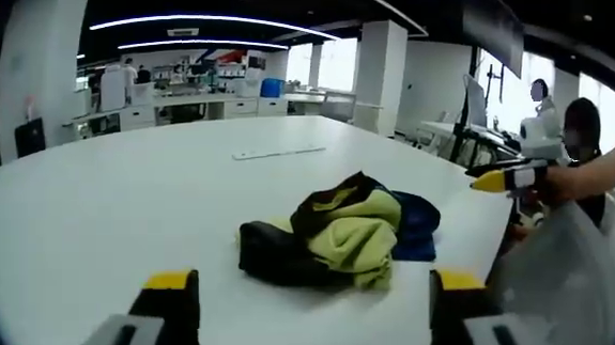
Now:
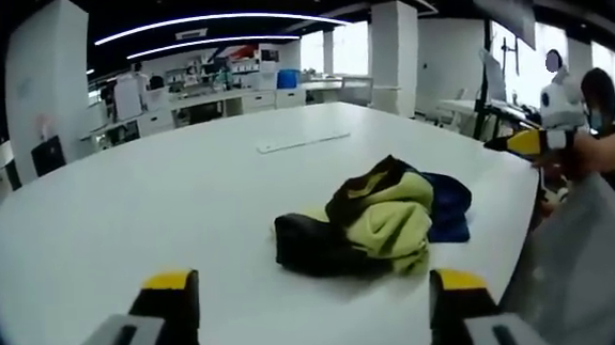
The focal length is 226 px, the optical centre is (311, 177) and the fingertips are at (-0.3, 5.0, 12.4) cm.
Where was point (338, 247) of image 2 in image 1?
[300, 258]
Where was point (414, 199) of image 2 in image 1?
[381, 216]
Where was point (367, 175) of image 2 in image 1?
[334, 190]
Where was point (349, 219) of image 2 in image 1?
[312, 231]
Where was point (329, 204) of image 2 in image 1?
[294, 215]
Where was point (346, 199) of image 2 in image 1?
[310, 211]
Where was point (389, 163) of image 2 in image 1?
[359, 180]
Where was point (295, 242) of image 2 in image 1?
[259, 250]
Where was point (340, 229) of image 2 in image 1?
[303, 240]
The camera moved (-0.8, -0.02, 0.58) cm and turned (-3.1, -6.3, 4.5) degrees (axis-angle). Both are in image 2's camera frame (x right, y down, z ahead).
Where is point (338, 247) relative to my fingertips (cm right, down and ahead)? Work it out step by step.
Match in image 1: (300, 258)
Lens distortion: small
Corrected for the turn = (300, 258) rotated by (3.1, 6.3, -4.5) degrees = (331, 244)
Shift in x = 331 - 338 = -7 px, too small to triangulate
Estimated depth ≈ 22.8 cm
Right of the camera ≈ 2.9 cm
Down from the camera ≈ 7.3 cm
From the fingertips = (right, down, depth) - fingertips = (2.9, 7.3, 22.8) - (-0.3, 5.0, 12.4) = (3.2, 2.3, 10.4) cm
If I closed now, would that point be between the fingertips? no
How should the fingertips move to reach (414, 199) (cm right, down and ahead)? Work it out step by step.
Match in image 1: (381, 216)
Lens distortion: small
Corrected for the turn = (381, 216) rotated by (3.1, 6.3, -4.5) degrees = (411, 198)
Shift in x = 411 - 414 = -3 px, too small to triangulate
Estimated depth ≈ 28.7 cm
Right of the camera ≈ 14.2 cm
Down from the camera ≈ 3.0 cm
From the fingertips = (right, down, depth) - fingertips = (14.2, 3.0, 28.7) - (-0.3, 5.0, 12.4) = (14.5, -2.0, 16.3) cm
If I closed now, would that point be between the fingertips? no
